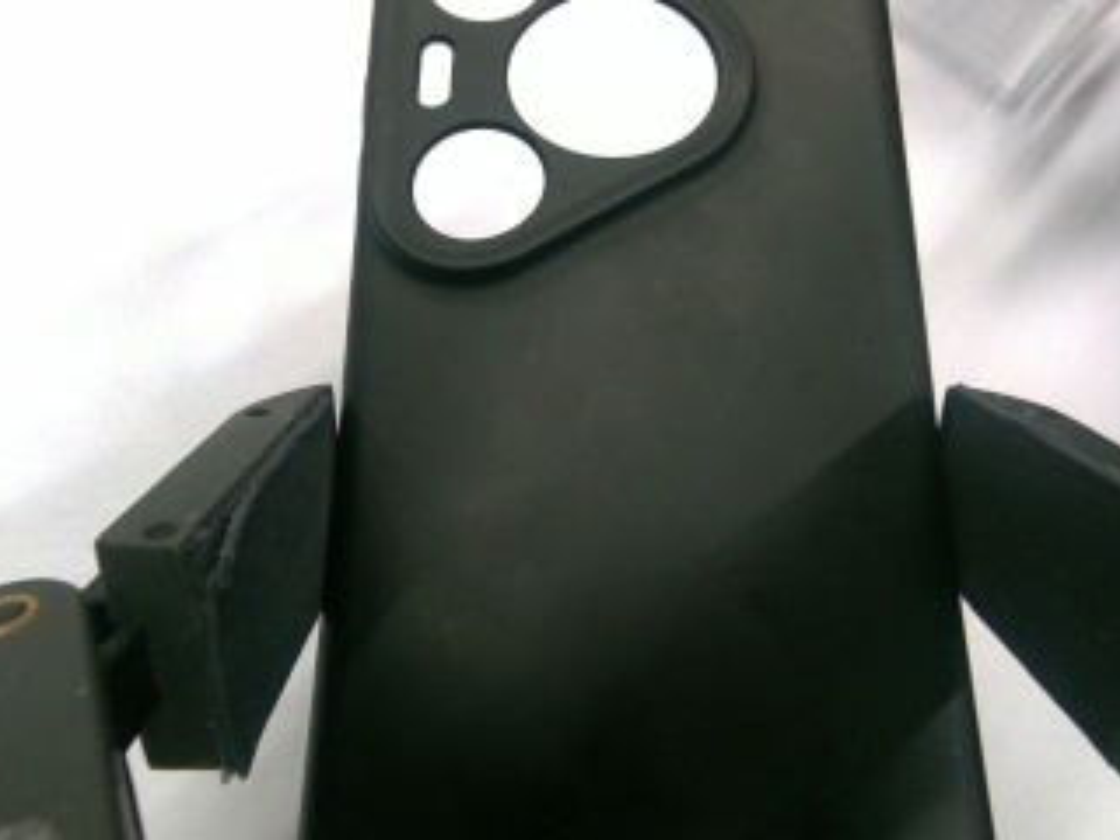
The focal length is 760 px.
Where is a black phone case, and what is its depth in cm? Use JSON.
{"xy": [642, 638], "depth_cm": 8.9}
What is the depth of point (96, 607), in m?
0.067
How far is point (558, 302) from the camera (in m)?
0.101
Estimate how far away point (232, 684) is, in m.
0.071
